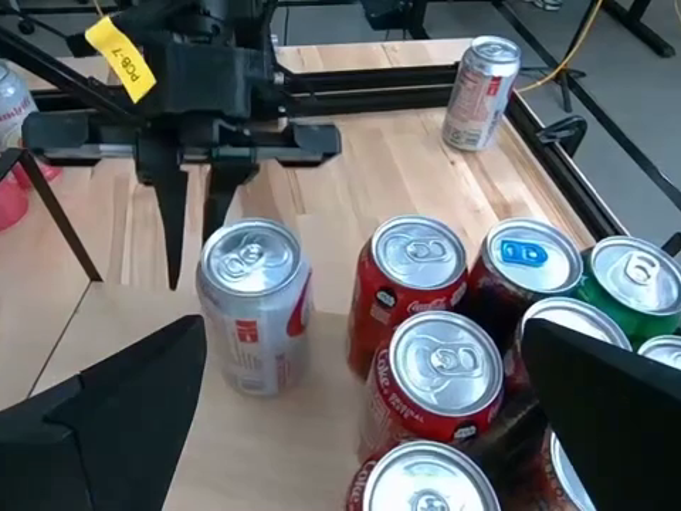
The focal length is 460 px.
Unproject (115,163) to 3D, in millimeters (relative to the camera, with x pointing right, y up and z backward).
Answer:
(-262, 106, -529)

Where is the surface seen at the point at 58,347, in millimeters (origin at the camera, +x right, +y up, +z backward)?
(-210, -68, -337)

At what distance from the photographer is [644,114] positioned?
2246mm

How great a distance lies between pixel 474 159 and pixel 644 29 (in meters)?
2.986

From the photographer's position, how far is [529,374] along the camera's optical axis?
0.342 feet

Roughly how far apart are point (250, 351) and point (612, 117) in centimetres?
247.7

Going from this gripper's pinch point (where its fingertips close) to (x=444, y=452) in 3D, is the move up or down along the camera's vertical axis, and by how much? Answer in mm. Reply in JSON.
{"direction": "down", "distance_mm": 63}

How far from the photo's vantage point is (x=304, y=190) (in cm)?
52.3

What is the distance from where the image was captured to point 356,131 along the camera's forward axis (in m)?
0.600

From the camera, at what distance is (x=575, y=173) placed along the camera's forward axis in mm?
559

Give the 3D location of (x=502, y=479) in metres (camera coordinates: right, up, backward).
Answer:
(0.077, -0.106, -0.218)

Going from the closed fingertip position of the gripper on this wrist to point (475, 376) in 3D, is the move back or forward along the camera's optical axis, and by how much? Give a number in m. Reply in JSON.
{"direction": "forward", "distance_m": 0.105}

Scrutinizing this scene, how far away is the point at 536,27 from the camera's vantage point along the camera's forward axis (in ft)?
8.958

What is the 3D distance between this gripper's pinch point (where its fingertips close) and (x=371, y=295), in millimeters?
156

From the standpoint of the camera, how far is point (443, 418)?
0.666 feet

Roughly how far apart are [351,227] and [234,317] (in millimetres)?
271

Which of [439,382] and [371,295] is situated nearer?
[439,382]

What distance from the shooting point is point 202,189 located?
0.513 metres

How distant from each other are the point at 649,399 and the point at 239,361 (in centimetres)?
23.7

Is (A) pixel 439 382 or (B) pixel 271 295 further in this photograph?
(B) pixel 271 295

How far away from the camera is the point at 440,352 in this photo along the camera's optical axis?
22.0cm

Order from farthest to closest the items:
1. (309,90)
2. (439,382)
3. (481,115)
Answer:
1. (309,90)
2. (481,115)
3. (439,382)

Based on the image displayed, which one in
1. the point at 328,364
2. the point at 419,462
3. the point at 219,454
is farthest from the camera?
the point at 328,364

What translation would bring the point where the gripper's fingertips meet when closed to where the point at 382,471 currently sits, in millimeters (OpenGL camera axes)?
(8, -69, -77)

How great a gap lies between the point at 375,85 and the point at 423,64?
4.03 inches

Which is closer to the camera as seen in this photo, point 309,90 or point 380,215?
point 380,215

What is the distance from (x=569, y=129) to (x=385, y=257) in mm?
453
